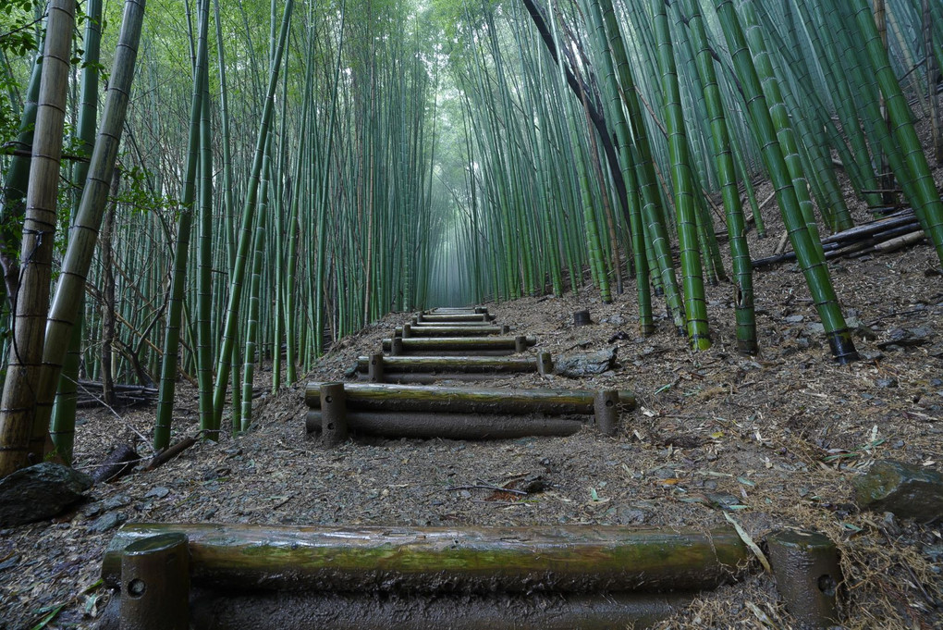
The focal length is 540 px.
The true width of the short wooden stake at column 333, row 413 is 0.08 metres.
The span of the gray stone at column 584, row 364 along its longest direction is 0.25 metres.
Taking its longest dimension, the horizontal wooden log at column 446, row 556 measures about 1.21 metres.
